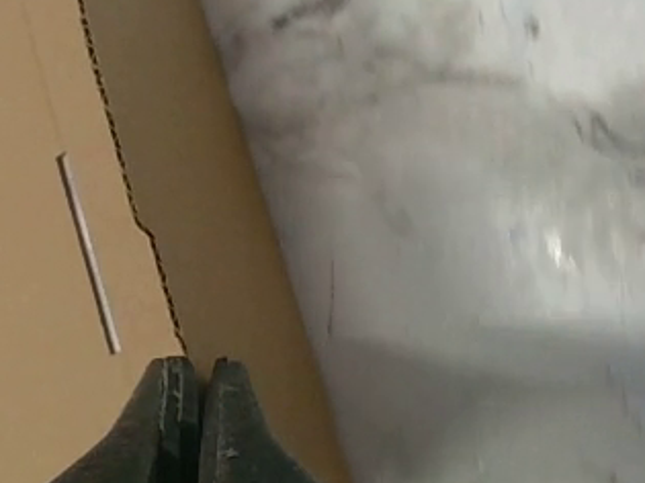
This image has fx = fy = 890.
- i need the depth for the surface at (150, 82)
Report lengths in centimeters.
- Close to 18.7 cm.
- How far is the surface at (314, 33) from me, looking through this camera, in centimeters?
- Somewhere near 19.3 cm.
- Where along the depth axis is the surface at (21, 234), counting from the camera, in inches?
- 9.8 in.
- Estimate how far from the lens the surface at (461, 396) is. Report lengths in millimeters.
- About 173 mm from the camera.
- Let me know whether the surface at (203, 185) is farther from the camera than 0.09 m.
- Yes
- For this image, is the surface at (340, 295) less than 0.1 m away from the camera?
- No
